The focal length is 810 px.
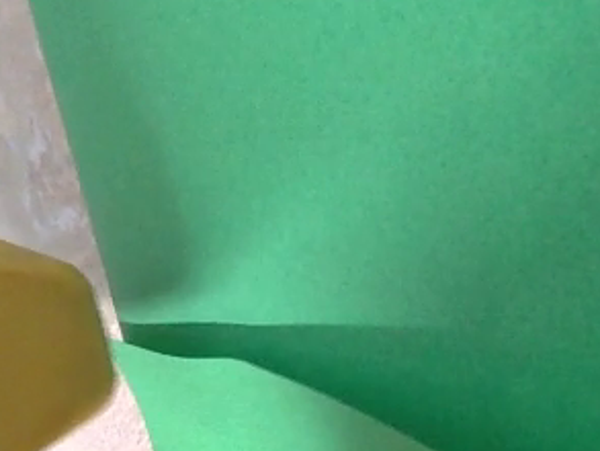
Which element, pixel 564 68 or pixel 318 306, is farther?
pixel 318 306

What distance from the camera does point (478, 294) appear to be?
6.5 cm

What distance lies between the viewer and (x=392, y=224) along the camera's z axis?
71mm

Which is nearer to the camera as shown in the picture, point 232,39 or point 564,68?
point 564,68

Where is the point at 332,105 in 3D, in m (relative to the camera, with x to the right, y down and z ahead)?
(0.003, -0.011, 0.073)

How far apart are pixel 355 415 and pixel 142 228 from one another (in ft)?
0.13

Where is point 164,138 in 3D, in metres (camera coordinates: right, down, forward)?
(-0.016, -0.010, 0.095)

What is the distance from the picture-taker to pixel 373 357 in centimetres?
7.7

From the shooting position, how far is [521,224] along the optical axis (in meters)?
0.06

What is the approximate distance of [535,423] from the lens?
6.4 centimetres

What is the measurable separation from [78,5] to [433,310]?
0.202ft

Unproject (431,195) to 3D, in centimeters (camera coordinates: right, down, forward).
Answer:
(1.1, -0.2, 6.7)

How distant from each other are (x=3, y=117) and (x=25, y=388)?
65 millimetres

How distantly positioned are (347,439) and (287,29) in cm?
4.1

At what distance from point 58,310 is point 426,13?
0.05m

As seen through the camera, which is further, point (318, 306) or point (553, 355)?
point (318, 306)

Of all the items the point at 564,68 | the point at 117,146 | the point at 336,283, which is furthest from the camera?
the point at 117,146

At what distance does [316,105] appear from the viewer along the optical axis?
2.93 inches

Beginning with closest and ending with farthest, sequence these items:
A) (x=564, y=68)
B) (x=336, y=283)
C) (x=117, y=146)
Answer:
(x=564, y=68)
(x=336, y=283)
(x=117, y=146)

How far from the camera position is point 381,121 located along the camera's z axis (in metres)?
0.07

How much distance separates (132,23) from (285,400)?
46mm

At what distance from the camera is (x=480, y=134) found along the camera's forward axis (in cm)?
6.1

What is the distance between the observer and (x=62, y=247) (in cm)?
12.7
